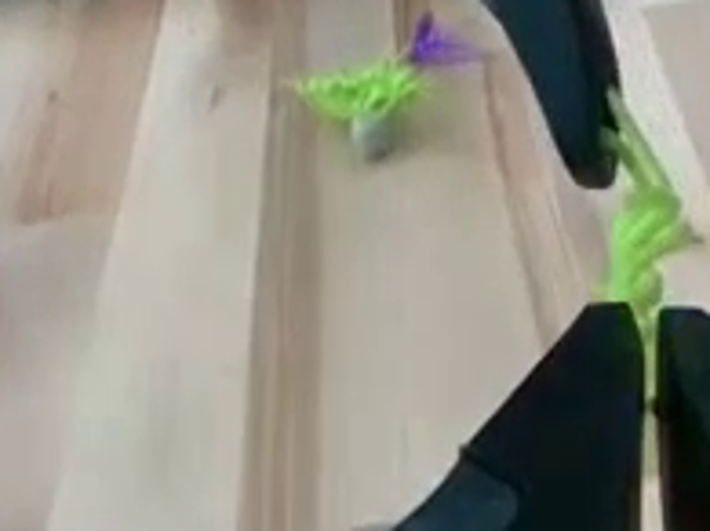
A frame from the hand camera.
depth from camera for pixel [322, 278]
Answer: That's 33.1 cm.
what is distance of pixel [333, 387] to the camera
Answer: I'd estimate 30.1 cm.
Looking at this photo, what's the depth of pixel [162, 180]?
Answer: Pixel [162, 180] sits about 37.8 cm away.
